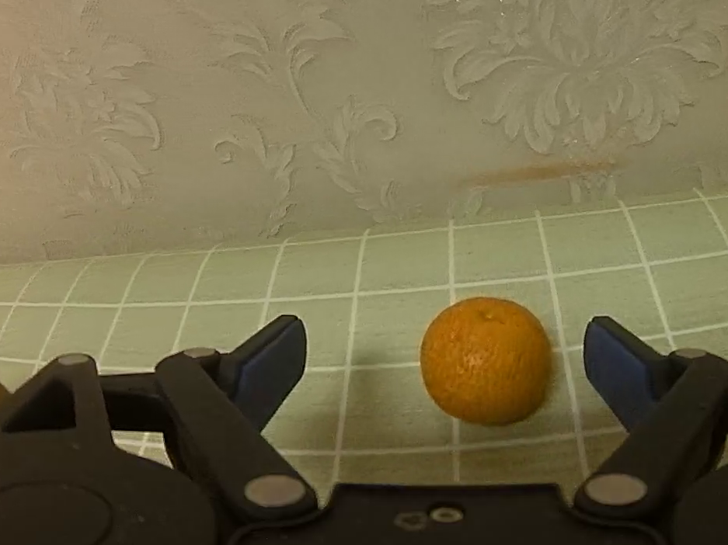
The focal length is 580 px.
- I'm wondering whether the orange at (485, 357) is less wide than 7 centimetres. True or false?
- true
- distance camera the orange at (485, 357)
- 15.5 centimetres from the camera.
